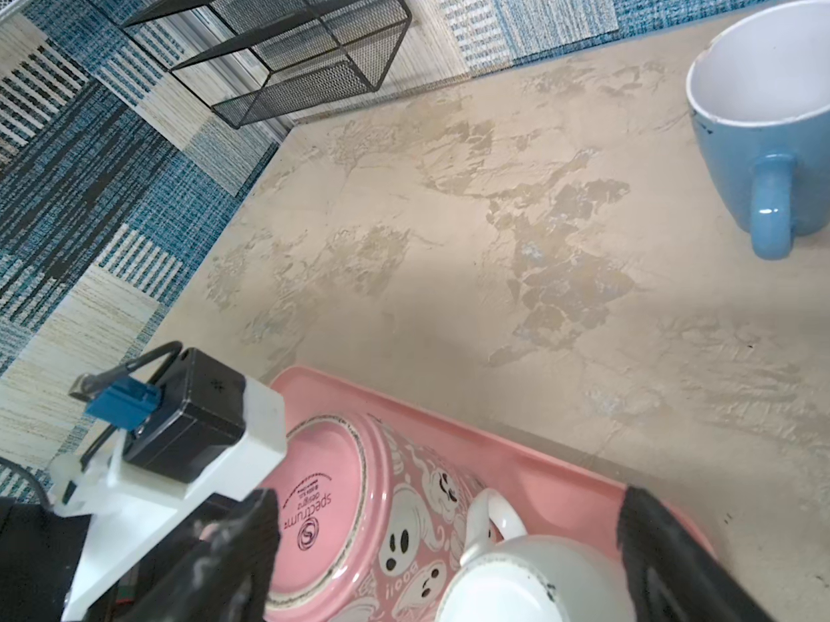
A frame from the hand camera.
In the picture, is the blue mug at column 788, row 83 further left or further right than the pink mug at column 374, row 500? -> right
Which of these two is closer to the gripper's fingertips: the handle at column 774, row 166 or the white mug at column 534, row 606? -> white mug
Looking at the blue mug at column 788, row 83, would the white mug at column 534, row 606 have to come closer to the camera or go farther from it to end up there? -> farther
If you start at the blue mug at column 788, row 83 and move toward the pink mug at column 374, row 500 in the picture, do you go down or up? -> down
